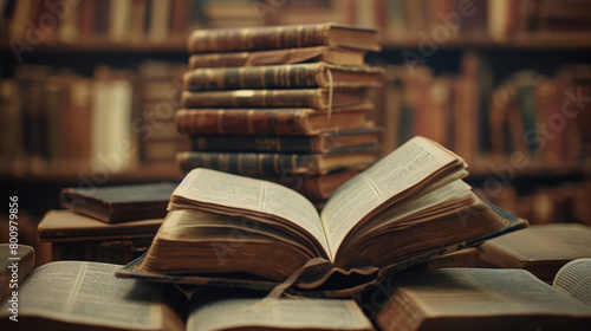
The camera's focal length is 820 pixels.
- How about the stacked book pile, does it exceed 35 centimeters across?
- no
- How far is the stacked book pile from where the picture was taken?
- 82.1 centimeters
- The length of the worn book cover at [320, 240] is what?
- 32.9 centimeters
